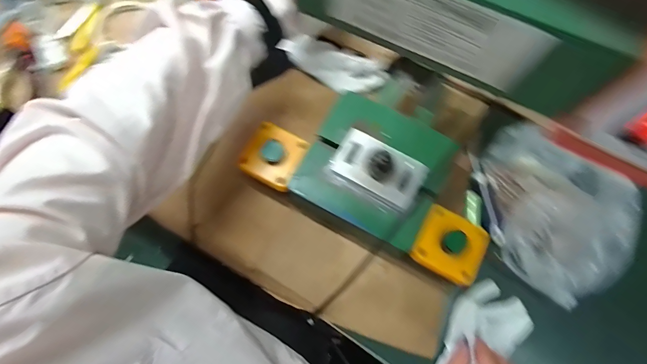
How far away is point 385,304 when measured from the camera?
42.5 cm

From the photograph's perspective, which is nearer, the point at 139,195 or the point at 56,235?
the point at 56,235

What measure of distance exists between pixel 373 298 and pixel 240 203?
0.208 meters

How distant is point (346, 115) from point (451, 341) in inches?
11.96

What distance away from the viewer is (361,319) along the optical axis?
0.420 meters

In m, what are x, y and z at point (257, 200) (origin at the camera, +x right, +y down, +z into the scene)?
(-0.088, 0.024, 0.456)

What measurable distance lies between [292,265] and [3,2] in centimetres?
61.5

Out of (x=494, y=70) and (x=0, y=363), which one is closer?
(x=494, y=70)

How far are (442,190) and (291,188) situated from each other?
19.0 centimetres

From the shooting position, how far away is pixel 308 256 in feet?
1.439

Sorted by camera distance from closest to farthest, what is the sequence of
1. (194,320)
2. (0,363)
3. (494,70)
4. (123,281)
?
(494,70)
(0,363)
(123,281)
(194,320)

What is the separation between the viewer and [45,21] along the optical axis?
526mm

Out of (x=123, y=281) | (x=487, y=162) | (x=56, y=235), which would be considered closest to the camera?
(x=56, y=235)

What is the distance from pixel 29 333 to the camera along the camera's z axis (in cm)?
17.6

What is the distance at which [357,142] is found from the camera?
40.4 centimetres

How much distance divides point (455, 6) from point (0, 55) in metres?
0.683

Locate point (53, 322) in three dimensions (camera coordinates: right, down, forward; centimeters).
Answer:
(-14.6, 7.5, 18.5)

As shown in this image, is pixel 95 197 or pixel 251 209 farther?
pixel 251 209

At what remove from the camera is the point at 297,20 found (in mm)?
402

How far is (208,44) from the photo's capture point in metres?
0.316

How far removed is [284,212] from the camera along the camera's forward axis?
1.505ft

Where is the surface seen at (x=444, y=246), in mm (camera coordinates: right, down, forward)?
(134, 72, 381)

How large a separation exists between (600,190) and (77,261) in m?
0.553
